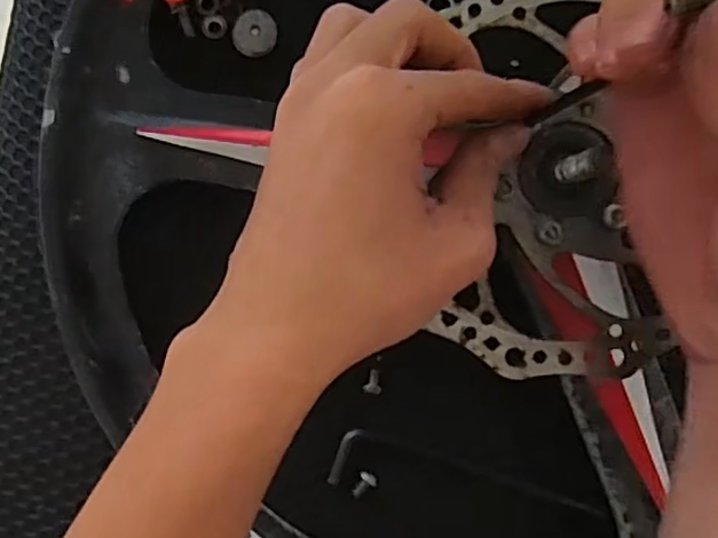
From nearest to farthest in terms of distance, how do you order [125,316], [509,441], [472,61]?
1. [472,61]
2. [125,316]
3. [509,441]

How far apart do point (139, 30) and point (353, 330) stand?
0.176 m

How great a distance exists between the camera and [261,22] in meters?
0.341

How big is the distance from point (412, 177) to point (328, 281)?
0.131ft

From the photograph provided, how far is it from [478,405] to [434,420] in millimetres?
21

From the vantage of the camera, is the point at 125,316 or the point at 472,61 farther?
the point at 125,316

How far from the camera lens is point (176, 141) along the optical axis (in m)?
0.297

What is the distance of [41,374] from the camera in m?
0.307

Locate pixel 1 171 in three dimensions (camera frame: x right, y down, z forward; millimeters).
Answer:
(-175, -48, 319)

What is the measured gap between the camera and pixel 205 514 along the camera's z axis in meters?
0.201

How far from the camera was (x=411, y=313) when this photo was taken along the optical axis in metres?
0.221

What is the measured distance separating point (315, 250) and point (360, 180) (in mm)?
24

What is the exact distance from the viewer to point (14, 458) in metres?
0.302

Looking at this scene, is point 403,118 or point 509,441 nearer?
point 403,118

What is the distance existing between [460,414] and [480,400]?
1.1 cm

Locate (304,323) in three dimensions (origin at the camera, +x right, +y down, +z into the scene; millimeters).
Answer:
(-17, 16, 207)

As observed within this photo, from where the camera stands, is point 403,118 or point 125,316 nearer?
point 403,118

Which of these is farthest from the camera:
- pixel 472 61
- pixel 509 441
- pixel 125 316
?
pixel 509 441

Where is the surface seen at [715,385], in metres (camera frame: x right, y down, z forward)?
(0.105, 0.036, 0.236)

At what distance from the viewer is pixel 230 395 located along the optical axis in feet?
0.670

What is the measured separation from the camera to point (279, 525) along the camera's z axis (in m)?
0.302

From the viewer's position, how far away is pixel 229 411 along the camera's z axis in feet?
0.666

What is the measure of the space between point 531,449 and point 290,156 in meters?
0.188
